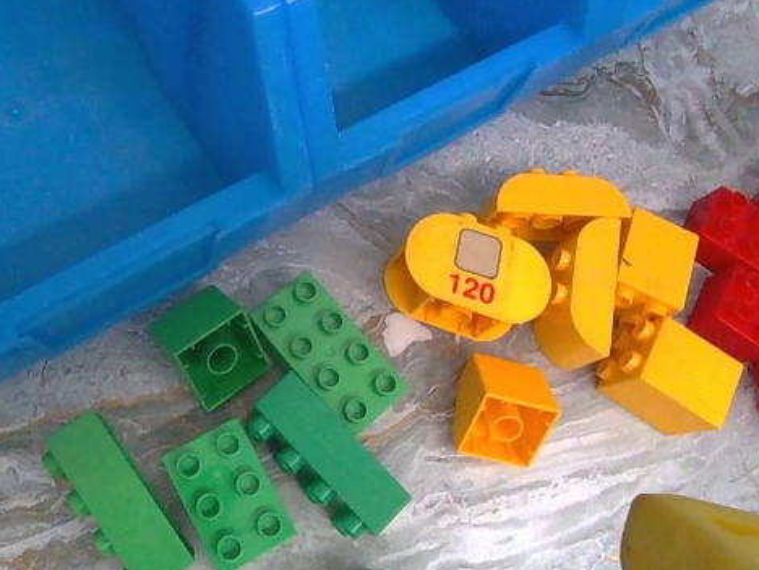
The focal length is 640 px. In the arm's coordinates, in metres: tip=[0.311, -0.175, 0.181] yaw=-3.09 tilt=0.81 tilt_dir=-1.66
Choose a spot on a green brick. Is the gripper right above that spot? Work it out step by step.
Green brick: pixel (231, 500)
Spot straight below the gripper: (241, 529)
Error right in the image: about -0.003 m
Error up in the image: about 0.010 m
Image right, in the arm's axes = (cos(yaw), sin(yaw)) = (cos(-3.09), sin(-3.09)) = (-0.999, -0.052)
Image up, in the arm's axes = (-sin(yaw), cos(yaw)) = (0.052, -0.999)
Move = error right * image right + error up * image up = -0.003 * (-0.999, -0.052) + 0.010 * (0.052, -0.999) = (0.004, -0.010) m
New position = tip + move = (0.311, -0.175) + (0.004, -0.010) = (0.315, -0.185) m
Length of the move = sqrt(0.004^2 + (-0.010)^2) = 0.011 m
Lined up (within 0.02 m)? 0.011 < 0.02, so yes
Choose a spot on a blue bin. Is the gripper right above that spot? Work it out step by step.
Blue bin: pixel (41, 107)
Spot straight below the gripper: (241, 529)
Error right in the image: about -0.095 m
Error up in the image: about 0.176 m
Image right, in the arm's axes = (cos(yaw), sin(yaw)) = (cos(-3.09), sin(-3.09)) = (-0.999, -0.052)
Image up, in the arm's axes = (-sin(yaw), cos(yaw)) = (0.052, -0.999)
Move = error right * image right + error up * image up = -0.095 * (-0.999, -0.052) + 0.176 * (0.052, -0.999) = (0.104, -0.171) m
New position = tip + move = (0.311, -0.175) + (0.104, -0.171) = (0.415, -0.346) m
Length of the move = sqrt(0.104^2 + (-0.171)^2) = 0.200 m
Lined up (within 0.02 m)? 0.200 >= 0.02, so no
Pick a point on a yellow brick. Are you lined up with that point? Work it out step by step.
Yellow brick: pixel (508, 411)
Spot straight below the gripper: (241, 529)
Error right in the image: about 0.104 m
Error up in the image: about 0.045 m
Image right, in the arm's axes = (cos(yaw), sin(yaw)) = (cos(-3.09), sin(-3.09)) = (-0.999, -0.052)
Image up, in the arm's axes = (-sin(yaw), cos(yaw)) = (0.052, -0.999)
Move = error right * image right + error up * image up = 0.104 * (-0.999, -0.052) + 0.045 * (0.052, -0.999) = (-0.102, -0.050) m
New position = tip + move = (0.311, -0.175) + (-0.102, -0.050) = (0.209, -0.225) m
Length of the move = sqrt((-0.102)^2 + (-0.050)^2) = 0.114 m
Lined up (within 0.02 m)? 0.114 >= 0.02, so no
